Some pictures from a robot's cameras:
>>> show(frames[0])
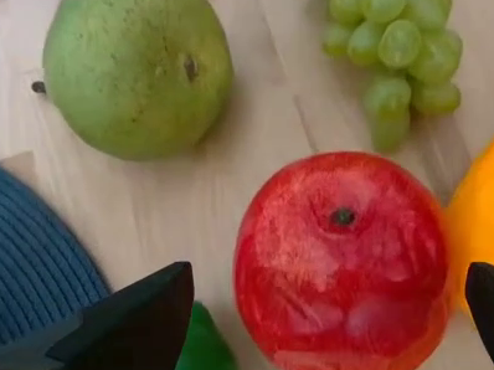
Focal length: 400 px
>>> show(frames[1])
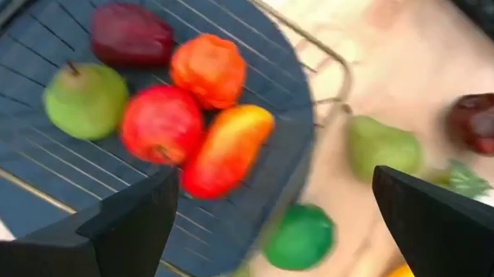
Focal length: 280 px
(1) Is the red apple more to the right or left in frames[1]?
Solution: left
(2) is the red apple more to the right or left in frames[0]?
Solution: right
